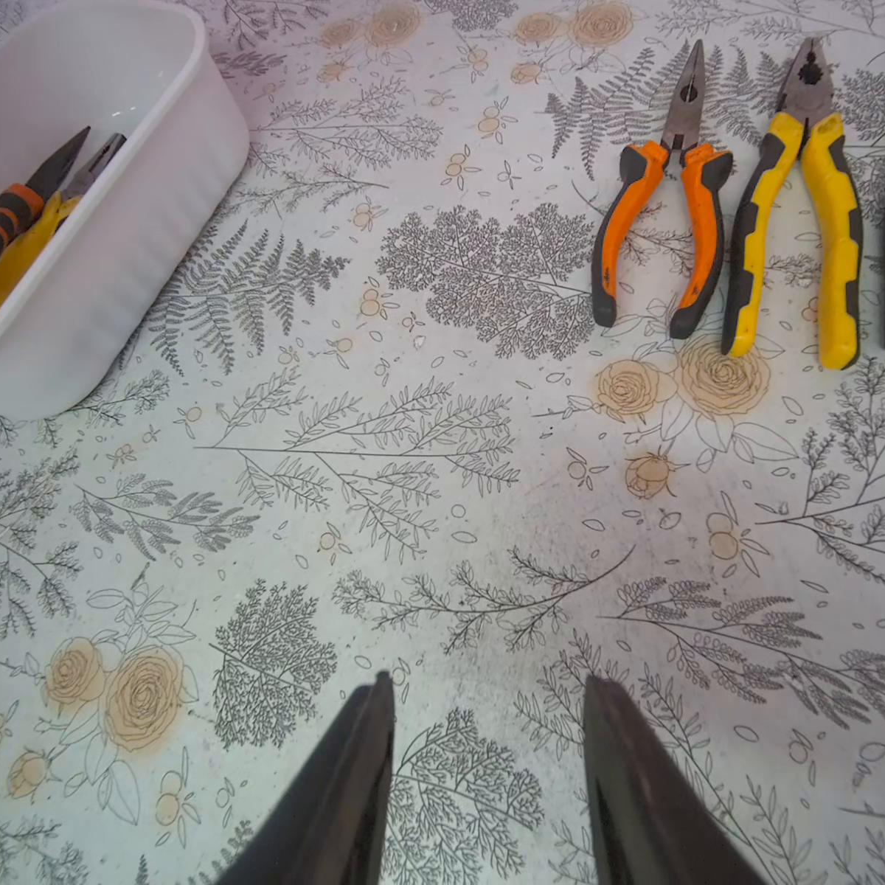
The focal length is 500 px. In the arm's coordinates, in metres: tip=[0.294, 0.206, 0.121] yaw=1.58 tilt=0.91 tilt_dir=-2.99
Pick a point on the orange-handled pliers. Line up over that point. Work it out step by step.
Orange-handled pliers: at (641, 161)
Spot straight below the gripper: (530, 700)
Error right in the image ≈ 0.065 m
Error up in the image ≈ 0.226 m
Image right, in the arm's axes = (cos(yaw), sin(yaw)) = (cos(1.58), sin(1.58)) = (-0.009, 1.000)
Image up, in the arm's axes = (-sin(yaw), cos(yaw)) = (-1.000, -0.009)
Move = error right · image right + error up · image up = 0.065 · (-0.009, 1.000) + 0.226 · (-1.000, -0.009) = (-0.227, 0.063) m
Goal = tip + move = (0.294, 0.206) + (-0.227, 0.063) = (0.067, 0.269) m
Length of the move = √((-0.227)² + 0.063²) = 0.236 m
Lined up before moving (within 0.02 m)? 0.236 ≥ 0.02, so no
